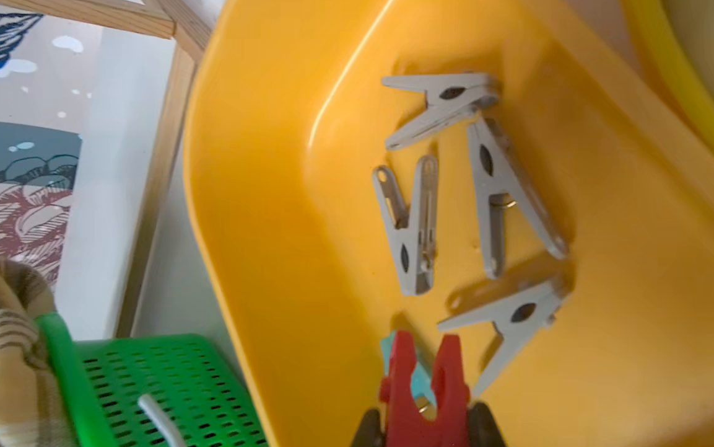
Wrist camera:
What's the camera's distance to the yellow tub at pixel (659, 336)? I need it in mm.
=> 121 millimetres
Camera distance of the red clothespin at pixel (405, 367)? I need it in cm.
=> 10.0 centimetres
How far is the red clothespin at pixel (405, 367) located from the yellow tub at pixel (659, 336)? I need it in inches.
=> 3.4 inches
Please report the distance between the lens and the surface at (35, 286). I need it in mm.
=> 318 millimetres
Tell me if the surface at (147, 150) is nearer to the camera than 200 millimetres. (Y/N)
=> N
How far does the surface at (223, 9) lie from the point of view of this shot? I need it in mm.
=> 173 millimetres
